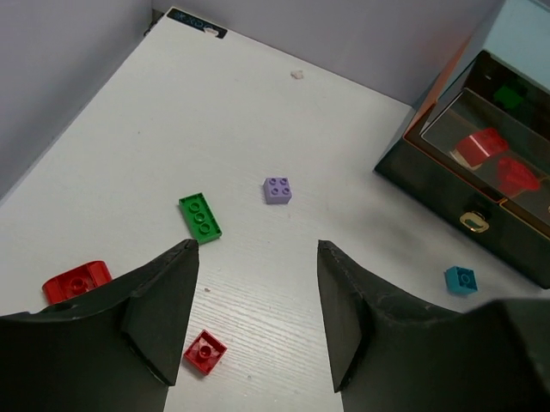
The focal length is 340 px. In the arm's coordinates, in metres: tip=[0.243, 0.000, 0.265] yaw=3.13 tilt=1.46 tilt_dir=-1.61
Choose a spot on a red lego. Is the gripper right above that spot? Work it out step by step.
Red lego: at (84, 278)
Spot straight below the gripper: (194, 348)
Offset right in the image ~ -0.120 m
Offset up in the image ~ 0.060 m
Image right, in the arm's axes = (cos(yaw), sin(yaw)) = (cos(3.13), sin(3.13)) = (-1.000, 0.012)
Image up, in the arm's axes = (-sin(yaw), cos(yaw)) = (-0.012, -1.000)
Move = offset right * image right + offset up * image up = -0.120 * (-1.000, 0.012) + 0.060 * (-0.012, -1.000) = (0.119, -0.061) m
Target = tip + move = (0.243, 0.000) + (0.119, -0.061) = (0.362, -0.061) m
Length of the move = sqrt(0.119**2 + (-0.061)**2) = 0.134 m
Lined up (within 0.02 m)? 0.134 >= 0.02, so no
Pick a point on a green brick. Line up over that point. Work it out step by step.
Green brick: at (203, 227)
Spot straight below the gripper: (194, 348)
Offset right in the image ~ -0.006 m (measured in the arm's xy plane; from this camera angle, the point appears right of the landing spot)
Offset up in the image ~ 0.143 m
Image right, in the arm's axes = (cos(yaw), sin(yaw)) = (cos(3.13), sin(3.13)) = (-1.000, 0.012)
Image up, in the arm's axes = (-sin(yaw), cos(yaw)) = (-0.012, -1.000)
Move = offset right * image right + offset up * image up = -0.006 * (-1.000, 0.012) + 0.143 * (-0.012, -1.000) = (0.004, -0.143) m
Target = tip + move = (0.243, 0.000) + (0.004, -0.143) = (0.247, -0.143) m
Length of the move = sqrt(0.004**2 + (-0.143)**2) = 0.143 m
Lined up before the move (within 0.02 m)? 0.143 >= 0.02, so no
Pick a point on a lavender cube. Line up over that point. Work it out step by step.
Lavender cube: at (278, 192)
Spot straight below the gripper: (194, 348)
Offset right in the image ~ 0.087 m
Offset up in the image ~ 0.202 m
Image right, in the arm's axes = (cos(yaw), sin(yaw)) = (cos(3.13), sin(3.13)) = (-1.000, 0.012)
Image up, in the arm's axes = (-sin(yaw), cos(yaw)) = (-0.012, -1.000)
Move = offset right * image right + offset up * image up = 0.087 * (-1.000, 0.012) + 0.202 * (-0.012, -1.000) = (-0.089, -0.201) m
Target = tip + move = (0.243, 0.000) + (-0.089, -0.201) = (0.154, -0.201) m
Length of the move = sqrt((-0.089)**2 + (-0.201)**2) = 0.220 m
Lined up before the move (within 0.02 m)? 0.220 >= 0.02, so no
